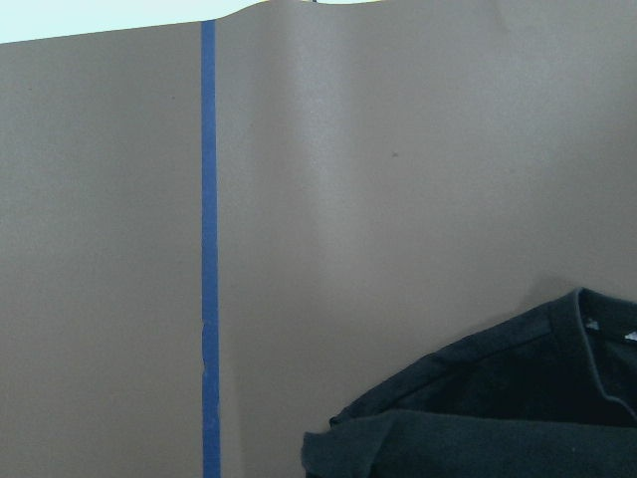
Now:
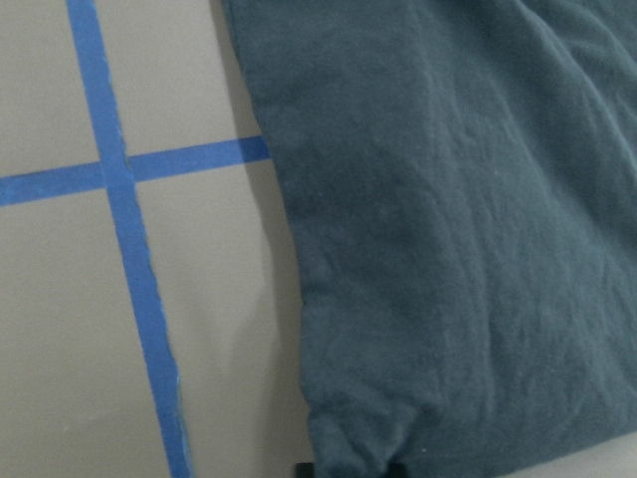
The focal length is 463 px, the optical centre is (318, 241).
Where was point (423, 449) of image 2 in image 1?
out of view
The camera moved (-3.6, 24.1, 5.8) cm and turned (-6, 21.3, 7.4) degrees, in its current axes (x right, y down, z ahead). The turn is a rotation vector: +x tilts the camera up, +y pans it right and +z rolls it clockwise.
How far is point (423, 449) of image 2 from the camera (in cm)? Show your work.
Same point in image 1: out of view, so can't triangulate
Depth by eye ~ 16.9 cm
